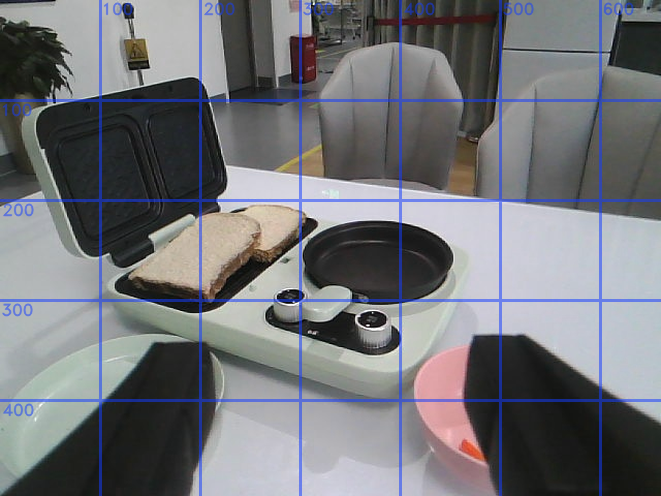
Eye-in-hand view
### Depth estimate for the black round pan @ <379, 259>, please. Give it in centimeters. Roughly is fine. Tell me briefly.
59 centimeters or so.

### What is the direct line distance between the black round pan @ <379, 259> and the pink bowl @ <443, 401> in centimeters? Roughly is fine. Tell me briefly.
The distance is about 20 centimeters.

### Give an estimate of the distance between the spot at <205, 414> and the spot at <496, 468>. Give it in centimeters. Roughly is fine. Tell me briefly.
approx 5 centimeters

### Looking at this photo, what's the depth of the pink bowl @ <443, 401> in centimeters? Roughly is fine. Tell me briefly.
Somewhere near 42 centimeters.

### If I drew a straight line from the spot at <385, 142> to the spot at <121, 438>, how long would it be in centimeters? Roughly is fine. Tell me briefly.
Somewhere around 182 centimeters.

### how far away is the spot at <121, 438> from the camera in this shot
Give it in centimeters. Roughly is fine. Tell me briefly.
Its depth is about 8 centimeters.

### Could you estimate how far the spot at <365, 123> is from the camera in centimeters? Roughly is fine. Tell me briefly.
181 centimeters, roughly.

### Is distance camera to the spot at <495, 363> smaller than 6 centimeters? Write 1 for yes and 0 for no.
0

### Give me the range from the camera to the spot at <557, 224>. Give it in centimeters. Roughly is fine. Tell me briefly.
80 centimeters from the camera.

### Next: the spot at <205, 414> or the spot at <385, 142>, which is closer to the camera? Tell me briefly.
The spot at <205, 414>.

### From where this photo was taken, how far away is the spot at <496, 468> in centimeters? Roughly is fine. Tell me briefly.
9 centimeters from the camera.

